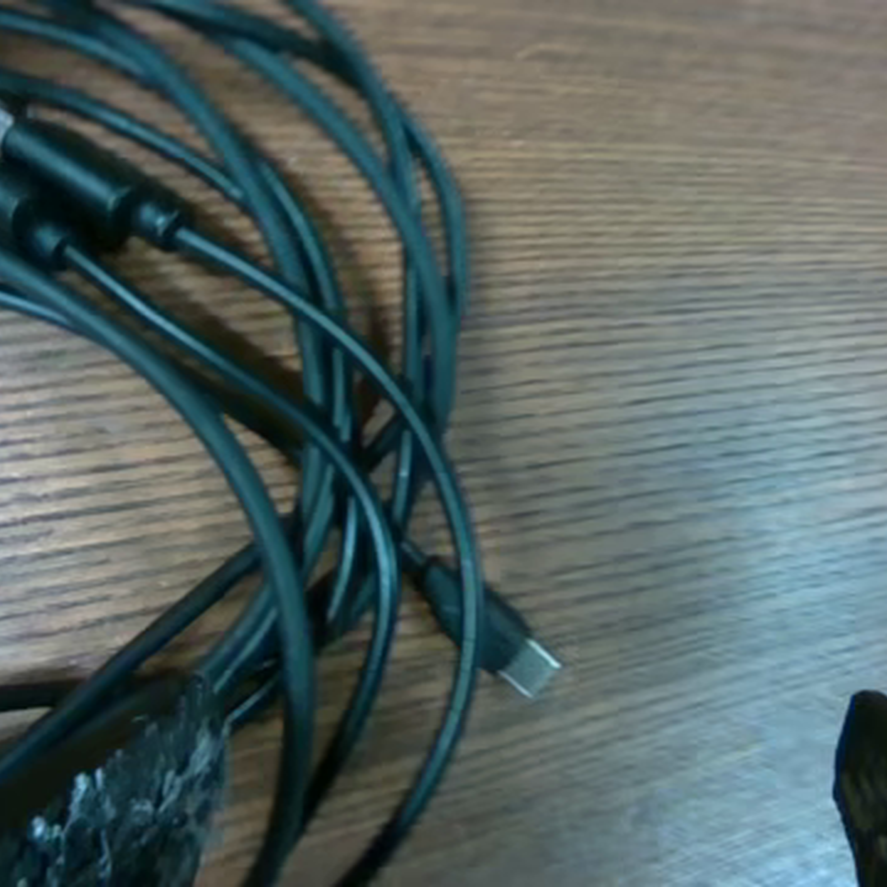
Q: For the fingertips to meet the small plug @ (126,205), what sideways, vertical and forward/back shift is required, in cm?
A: left: 5.4, up: 5.4 and forward: 3.8
